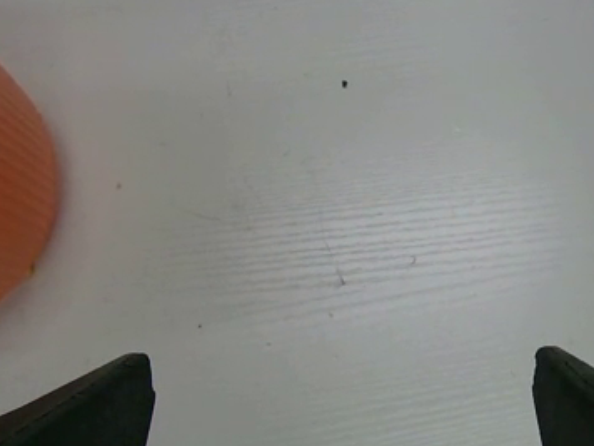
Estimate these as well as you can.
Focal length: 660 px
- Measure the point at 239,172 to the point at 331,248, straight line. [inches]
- 2.4 inches or so.
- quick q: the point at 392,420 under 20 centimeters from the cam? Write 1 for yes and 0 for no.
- 0
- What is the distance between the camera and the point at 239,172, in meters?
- The camera is 0.347 meters from the point at 239,172.
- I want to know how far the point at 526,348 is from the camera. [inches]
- It's 12.6 inches away.
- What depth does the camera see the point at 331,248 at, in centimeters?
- The camera is 33.7 centimeters from the point at 331,248.
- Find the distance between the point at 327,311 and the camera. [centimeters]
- 33.0 centimeters or so.
